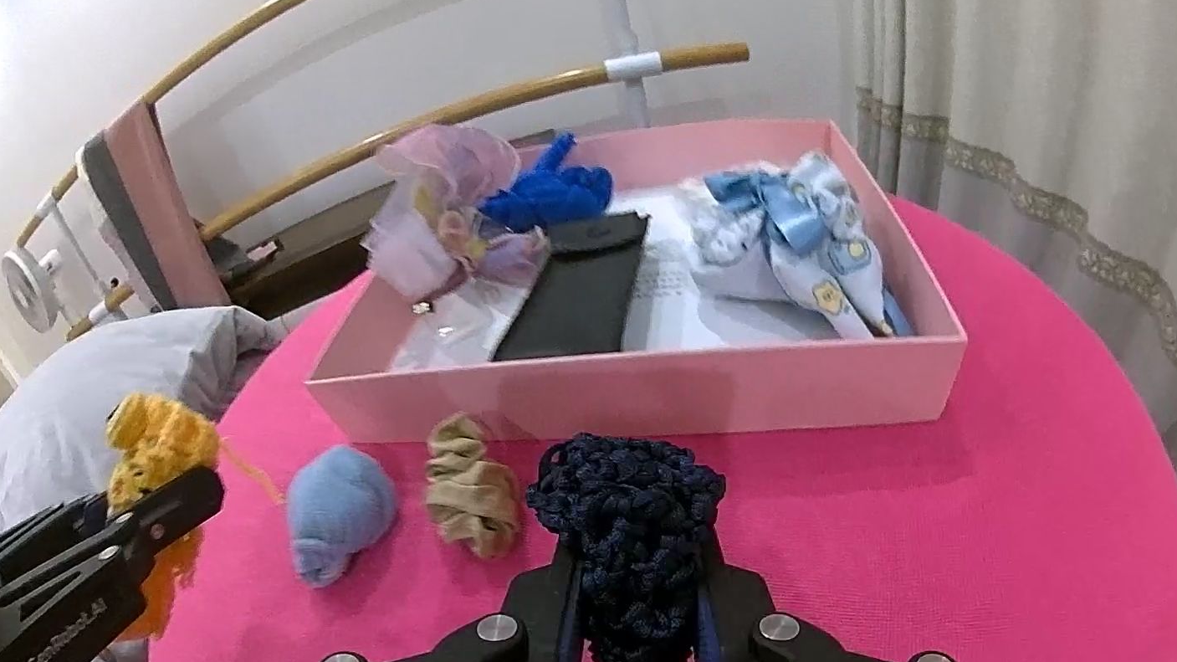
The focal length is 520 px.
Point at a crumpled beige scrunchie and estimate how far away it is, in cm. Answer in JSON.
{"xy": [467, 496], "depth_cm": 17.4}
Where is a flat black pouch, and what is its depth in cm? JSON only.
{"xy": [580, 297], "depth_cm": 23.5}
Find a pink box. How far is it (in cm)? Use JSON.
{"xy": [639, 397], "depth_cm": 19.5}
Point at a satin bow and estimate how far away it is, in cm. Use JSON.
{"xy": [797, 238], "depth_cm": 18.7}
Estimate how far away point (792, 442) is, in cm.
20.0
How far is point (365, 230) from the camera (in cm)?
117.8
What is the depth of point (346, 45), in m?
1.028
